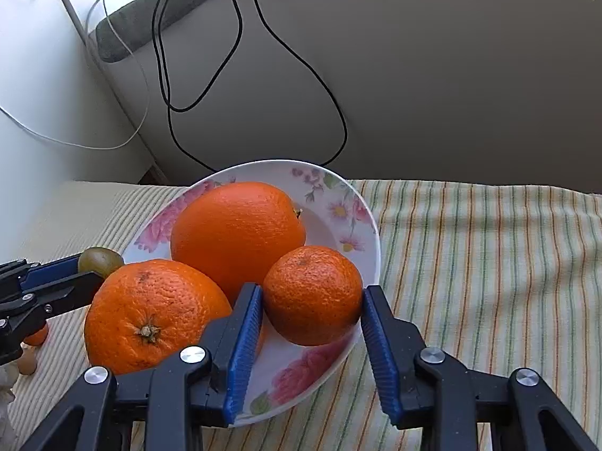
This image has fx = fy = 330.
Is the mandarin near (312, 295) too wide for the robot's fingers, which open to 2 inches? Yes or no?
No
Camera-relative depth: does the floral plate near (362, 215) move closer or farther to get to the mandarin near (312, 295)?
closer
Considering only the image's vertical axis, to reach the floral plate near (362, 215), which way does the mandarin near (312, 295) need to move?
up
